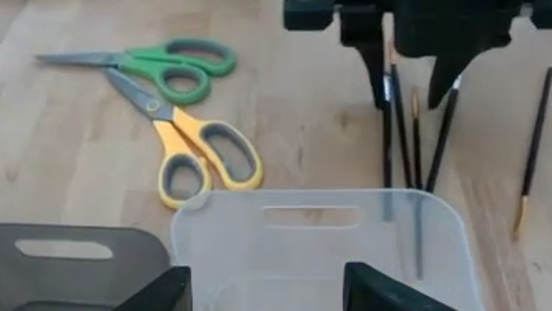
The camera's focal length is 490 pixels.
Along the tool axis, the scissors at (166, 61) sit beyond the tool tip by 349 mm.
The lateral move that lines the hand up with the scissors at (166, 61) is 59 mm to the left.
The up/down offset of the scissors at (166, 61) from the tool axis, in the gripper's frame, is 18 mm up.
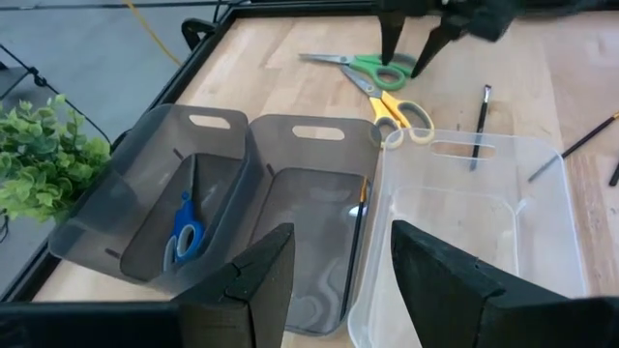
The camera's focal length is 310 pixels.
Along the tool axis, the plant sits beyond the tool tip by 184 mm.
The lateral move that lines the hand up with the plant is 257 mm to the left.
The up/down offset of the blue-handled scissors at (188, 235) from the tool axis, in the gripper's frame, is 108 mm down.
